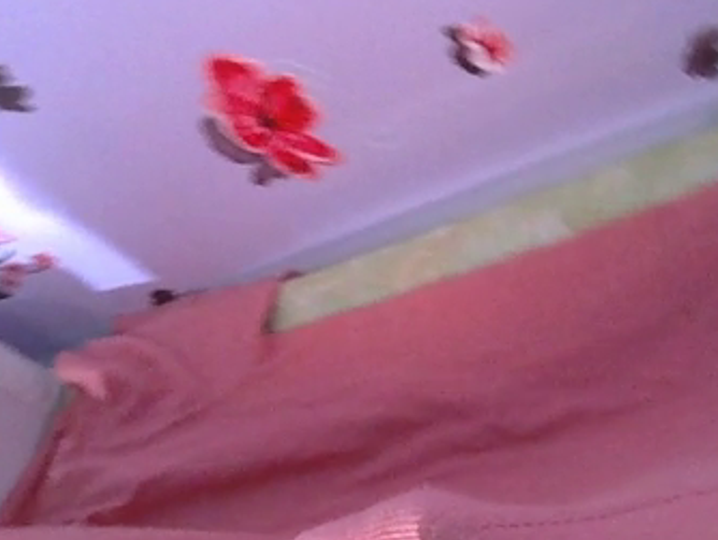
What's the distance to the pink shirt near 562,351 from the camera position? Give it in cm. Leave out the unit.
48.0
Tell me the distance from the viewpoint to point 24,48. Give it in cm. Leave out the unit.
55.1
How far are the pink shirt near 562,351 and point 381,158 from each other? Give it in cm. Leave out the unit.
20.5
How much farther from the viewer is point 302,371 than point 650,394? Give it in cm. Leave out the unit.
16.0
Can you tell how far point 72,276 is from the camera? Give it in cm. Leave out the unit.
73.5
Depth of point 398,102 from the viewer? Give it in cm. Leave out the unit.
56.2
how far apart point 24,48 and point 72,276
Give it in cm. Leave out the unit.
23.7
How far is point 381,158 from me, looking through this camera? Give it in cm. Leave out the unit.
60.4
